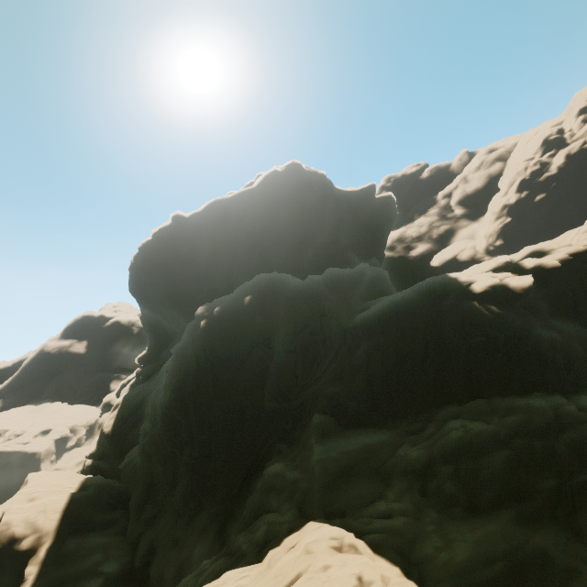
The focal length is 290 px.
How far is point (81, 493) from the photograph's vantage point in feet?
92.9

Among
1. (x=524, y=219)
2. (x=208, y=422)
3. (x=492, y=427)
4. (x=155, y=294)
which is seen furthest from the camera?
(x=524, y=219)

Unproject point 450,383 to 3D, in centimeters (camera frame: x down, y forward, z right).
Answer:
(658, 2139, 1146)

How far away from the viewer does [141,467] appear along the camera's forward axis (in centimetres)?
2812

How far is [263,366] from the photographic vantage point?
25250mm

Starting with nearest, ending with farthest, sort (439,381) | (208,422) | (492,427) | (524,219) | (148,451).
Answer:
(492,427), (439,381), (208,422), (148,451), (524,219)

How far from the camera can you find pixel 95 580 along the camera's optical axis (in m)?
21.4

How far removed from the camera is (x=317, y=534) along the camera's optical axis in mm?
11383

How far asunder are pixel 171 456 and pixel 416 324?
903 inches

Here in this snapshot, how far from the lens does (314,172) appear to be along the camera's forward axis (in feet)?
162

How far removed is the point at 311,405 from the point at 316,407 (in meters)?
0.75

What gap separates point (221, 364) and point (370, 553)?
15.9 meters

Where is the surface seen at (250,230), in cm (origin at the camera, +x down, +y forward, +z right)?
(-902, 4216, -613)

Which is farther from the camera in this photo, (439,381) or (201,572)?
(439,381)

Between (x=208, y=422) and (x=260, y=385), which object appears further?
(x=260, y=385)

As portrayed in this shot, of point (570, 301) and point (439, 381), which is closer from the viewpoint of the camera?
point (439, 381)

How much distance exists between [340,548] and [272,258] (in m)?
34.4

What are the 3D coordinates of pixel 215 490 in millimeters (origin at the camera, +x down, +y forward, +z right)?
(15564, 23219, -6131)

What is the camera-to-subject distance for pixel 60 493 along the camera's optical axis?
28016 mm

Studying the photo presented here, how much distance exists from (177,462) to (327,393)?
44.1 feet

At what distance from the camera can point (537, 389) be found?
18.4 meters

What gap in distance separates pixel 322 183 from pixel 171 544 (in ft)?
158

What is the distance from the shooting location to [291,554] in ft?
35.5
